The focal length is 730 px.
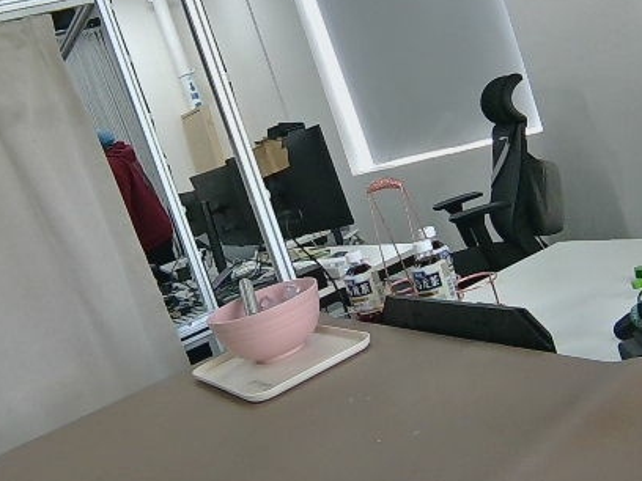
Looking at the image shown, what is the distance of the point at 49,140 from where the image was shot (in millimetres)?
1873

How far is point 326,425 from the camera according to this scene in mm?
887

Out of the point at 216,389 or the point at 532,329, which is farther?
the point at 216,389

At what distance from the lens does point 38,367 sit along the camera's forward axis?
5.949ft

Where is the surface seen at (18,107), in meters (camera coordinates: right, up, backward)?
(-0.760, 0.335, -1.843)

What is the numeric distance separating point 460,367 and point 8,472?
0.72 meters

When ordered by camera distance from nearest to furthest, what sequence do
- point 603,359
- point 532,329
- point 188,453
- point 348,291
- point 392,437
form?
point 392,437, point 532,329, point 188,453, point 603,359, point 348,291

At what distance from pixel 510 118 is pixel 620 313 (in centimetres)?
195.1

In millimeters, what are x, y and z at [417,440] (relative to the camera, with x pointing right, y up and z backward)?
(100, -208, -759)

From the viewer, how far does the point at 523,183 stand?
2929 millimetres

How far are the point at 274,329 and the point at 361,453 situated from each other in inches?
16.64

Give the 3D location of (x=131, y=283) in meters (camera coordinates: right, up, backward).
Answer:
(-0.500, -0.114, -1.947)

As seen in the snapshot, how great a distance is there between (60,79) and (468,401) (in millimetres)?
1512

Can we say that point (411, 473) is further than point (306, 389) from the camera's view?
No

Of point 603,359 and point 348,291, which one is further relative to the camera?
point 348,291

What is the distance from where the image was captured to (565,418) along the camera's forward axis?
2.275ft

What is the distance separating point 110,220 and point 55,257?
6.52 inches

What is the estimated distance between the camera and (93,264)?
6.202ft

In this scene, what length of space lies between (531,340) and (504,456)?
10.16 inches

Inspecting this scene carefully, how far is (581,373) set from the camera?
2.553ft

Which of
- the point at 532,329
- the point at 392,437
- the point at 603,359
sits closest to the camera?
the point at 392,437

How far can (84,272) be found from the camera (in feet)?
6.16

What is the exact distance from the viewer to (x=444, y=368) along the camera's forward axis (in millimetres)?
927
